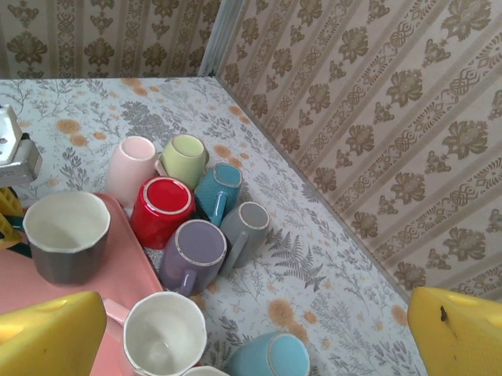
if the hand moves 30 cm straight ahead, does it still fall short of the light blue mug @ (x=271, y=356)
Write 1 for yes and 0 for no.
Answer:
0
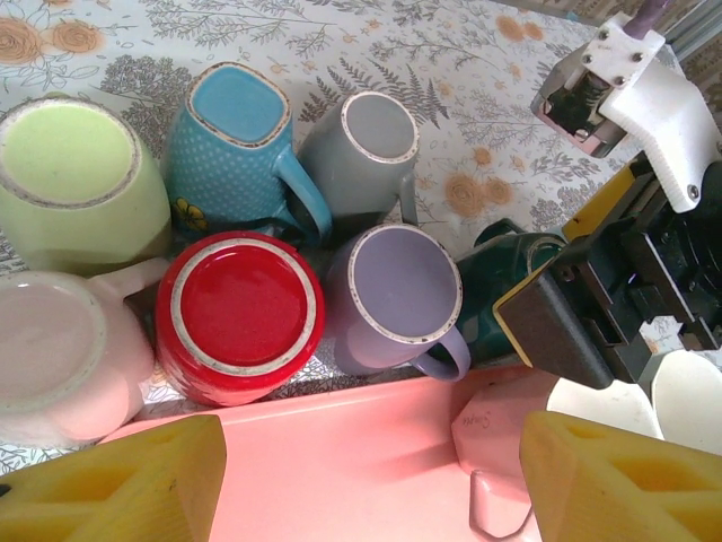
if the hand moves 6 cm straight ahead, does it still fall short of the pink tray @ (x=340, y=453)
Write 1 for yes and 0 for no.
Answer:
1
